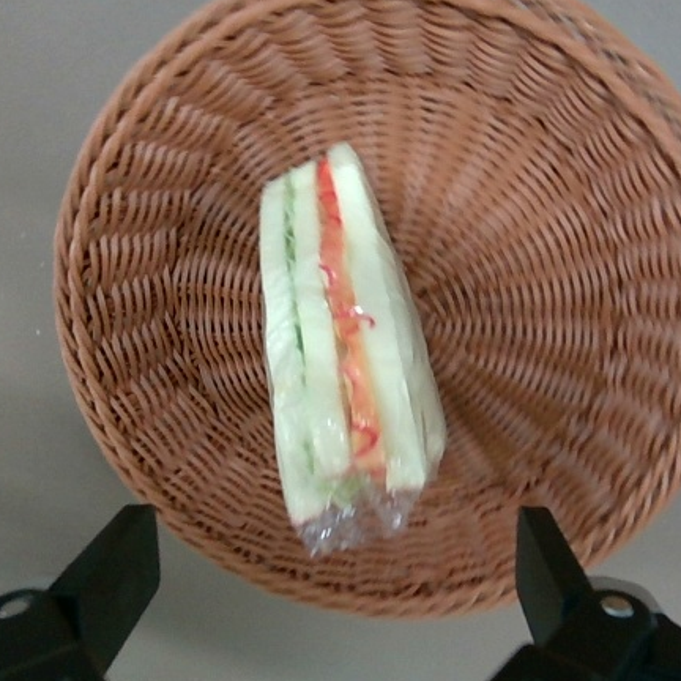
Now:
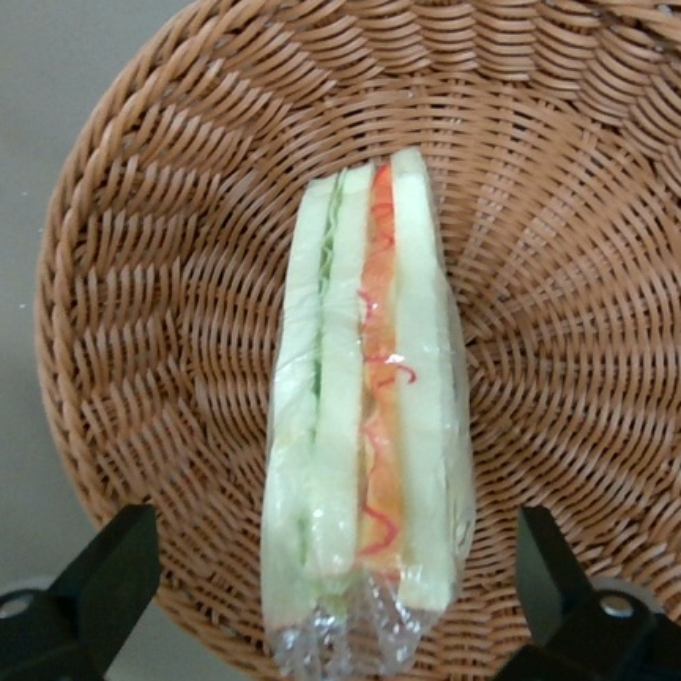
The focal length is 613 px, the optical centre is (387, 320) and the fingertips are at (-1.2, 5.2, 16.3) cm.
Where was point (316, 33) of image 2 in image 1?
[248, 63]
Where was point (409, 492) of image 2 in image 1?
[382, 406]
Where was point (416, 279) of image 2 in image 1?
[363, 248]
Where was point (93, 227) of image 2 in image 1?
[94, 252]
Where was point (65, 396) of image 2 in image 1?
[96, 395]
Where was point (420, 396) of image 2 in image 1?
[380, 336]
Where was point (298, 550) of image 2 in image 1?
[307, 464]
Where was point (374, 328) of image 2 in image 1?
[336, 291]
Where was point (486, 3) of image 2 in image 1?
[382, 18]
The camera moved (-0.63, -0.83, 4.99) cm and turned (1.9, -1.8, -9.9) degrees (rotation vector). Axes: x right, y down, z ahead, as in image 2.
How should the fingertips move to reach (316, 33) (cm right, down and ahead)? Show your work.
Match in image 1: (248, 63)
Lens distortion: small
With the camera's turn undone = (248, 63) rotated by (-1.9, 1.8, 9.9) degrees = (313, 70)
Shift in y = 70 - 33 = 37 px
Pixels from centre = 70 - 320 = -250 px
Depth = (focal length * move down - pixels from centre * move ahead) / shift = (613 * (-0.83) - (-250) * 4.99) / 37 = (-508.79 - (-1247.5)) / 37 = 738.71 / 37 = 20.0 cm
Right of the camera = (x - centre x) * depth / focal length = (316 - 387) * 20.0 / 613 = -2.3 cm
Down from the camera = (y - centre y) * depth / focal length = (33 - 320) * 20.0 / 613 = -9.4 cm
Offset = (right, down, depth) - fingertips = (-2.3, -9.4, 20.0) - (-1.2, 5.2, 16.3) = (-1.1, -14.6, 3.7) cm
Is that point where the fingertips would close? no
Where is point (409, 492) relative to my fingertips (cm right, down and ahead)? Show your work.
Match in image 1: (382, 406)
Lens distortion: small
With the camera's turn undone = (382, 406) rotated by (-1.9, 1.8, 9.9) degrees = (385, 426)
Shift in y = 426 - 492 = -66 px
Pixels from centre = 426 - 320 = 106 px
Depth = (focal length * move down - pixels from centre * move ahead) / shift = (613 * (-0.83) - 106 * 4.99) / (-66) = (-508.79 - 528.94) / (-66) = -1037.73 / (-66) = 15.7 cm
Right of the camera = (x - centre x) * depth / focal length = (409 - 387) * 15.7 / 613 = 0.6 cm
Down from the camera = (y - centre y) * depth / focal length = (492 - 320) * 15.7 / 613 = 4.4 cm
Offset = (right, down, depth) - fingertips = (0.6, 4.4, 15.7) - (-1.2, 5.2, 16.3) = (1.8, -0.8, -0.6) cm
Is that point where the fingertips would close? yes
